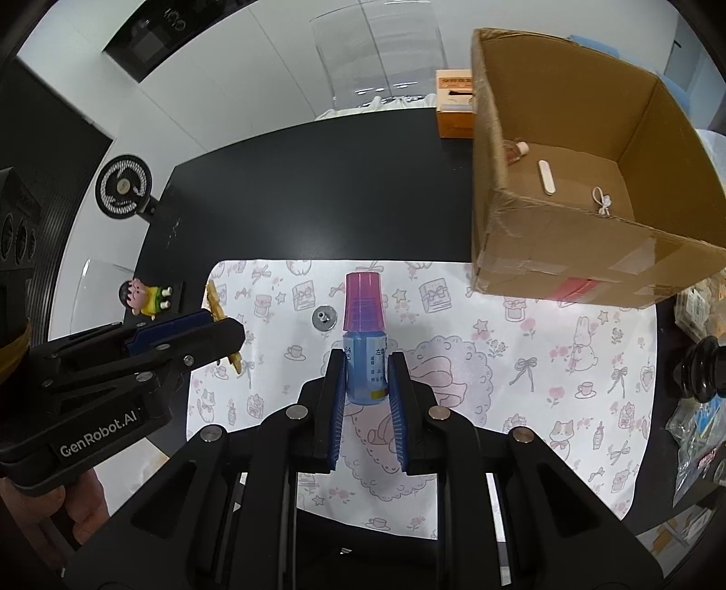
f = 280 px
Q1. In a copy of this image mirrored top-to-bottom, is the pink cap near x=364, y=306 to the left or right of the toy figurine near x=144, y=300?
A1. Right

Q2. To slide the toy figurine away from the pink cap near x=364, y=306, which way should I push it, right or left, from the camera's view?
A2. Left

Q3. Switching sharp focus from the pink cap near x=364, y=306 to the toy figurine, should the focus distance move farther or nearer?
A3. Farther

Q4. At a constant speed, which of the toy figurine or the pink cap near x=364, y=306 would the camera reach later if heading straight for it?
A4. The toy figurine

